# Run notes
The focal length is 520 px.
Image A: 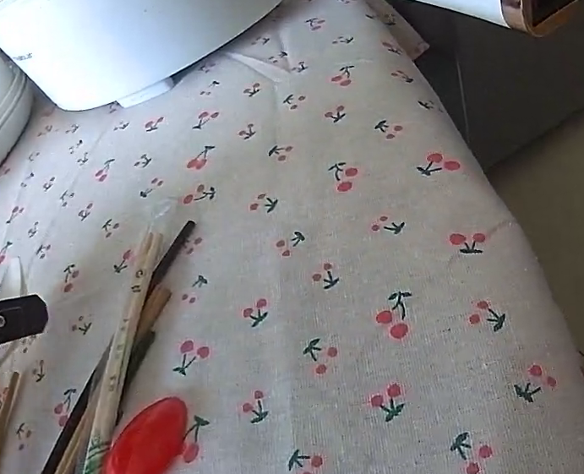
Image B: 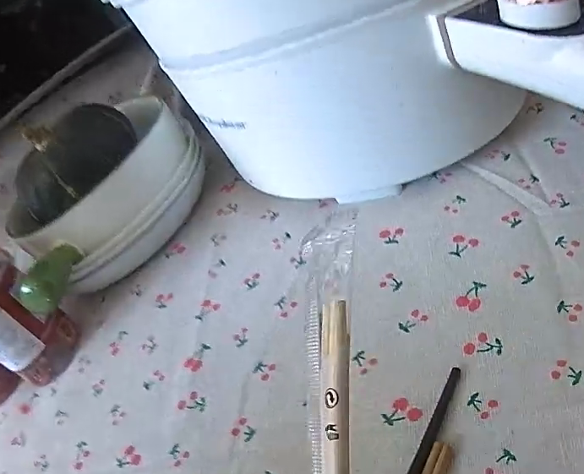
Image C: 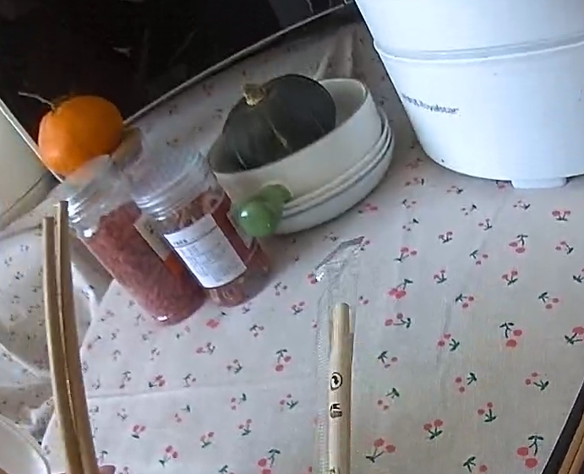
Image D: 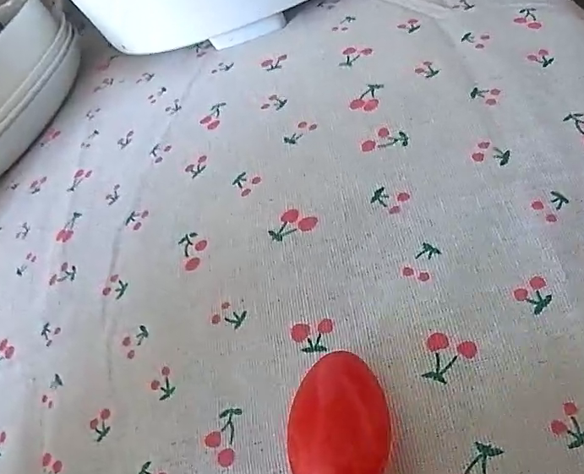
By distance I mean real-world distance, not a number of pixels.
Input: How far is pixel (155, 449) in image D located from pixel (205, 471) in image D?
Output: roughly 2.2 centimeters
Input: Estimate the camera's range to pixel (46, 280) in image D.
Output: Pixel (46, 280) in image D sits about 23.0 centimeters away.
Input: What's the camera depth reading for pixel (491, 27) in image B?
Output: Estimated at 20.2 centimeters.
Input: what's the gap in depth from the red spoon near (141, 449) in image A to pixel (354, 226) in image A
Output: Roughly 3.5 centimeters farther from the camera.
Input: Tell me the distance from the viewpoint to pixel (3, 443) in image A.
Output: Approximately 21.5 centimeters.
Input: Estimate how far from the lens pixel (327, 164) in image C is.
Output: 39.9 centimeters from the camera.
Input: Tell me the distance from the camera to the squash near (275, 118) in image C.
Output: The squash near (275, 118) in image C sits about 42.1 centimeters away.
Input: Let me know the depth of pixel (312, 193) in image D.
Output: About 19.0 centimeters from the camera.
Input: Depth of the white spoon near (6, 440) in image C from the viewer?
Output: The depth is 20.4 centimeters.
